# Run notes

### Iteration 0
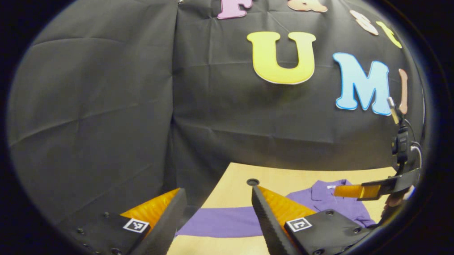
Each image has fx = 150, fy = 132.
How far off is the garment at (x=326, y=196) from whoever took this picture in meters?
Approximately 0.442 m.
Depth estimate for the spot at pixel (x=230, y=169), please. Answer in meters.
Approximately 0.748 m.
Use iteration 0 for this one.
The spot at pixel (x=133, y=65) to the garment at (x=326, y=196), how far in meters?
Approximately 1.214 m.
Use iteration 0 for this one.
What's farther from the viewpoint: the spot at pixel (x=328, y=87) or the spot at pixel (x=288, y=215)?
The spot at pixel (x=328, y=87).

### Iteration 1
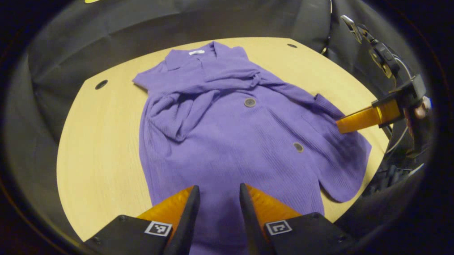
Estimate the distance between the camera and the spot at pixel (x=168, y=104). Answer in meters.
Approximately 0.240 m.

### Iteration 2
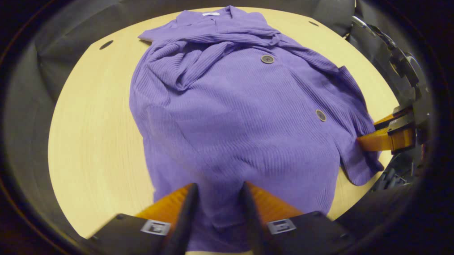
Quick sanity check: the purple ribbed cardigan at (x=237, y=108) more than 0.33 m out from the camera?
No.
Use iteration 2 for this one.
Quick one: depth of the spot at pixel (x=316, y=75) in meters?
Approximately 0.205 m.
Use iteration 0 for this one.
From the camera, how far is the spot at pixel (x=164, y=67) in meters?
Approximately 0.830 m.
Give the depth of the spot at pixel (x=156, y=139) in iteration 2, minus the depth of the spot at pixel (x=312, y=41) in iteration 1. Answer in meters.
-0.514 m.
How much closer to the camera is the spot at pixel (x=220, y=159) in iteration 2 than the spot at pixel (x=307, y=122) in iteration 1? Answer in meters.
0.109 m.
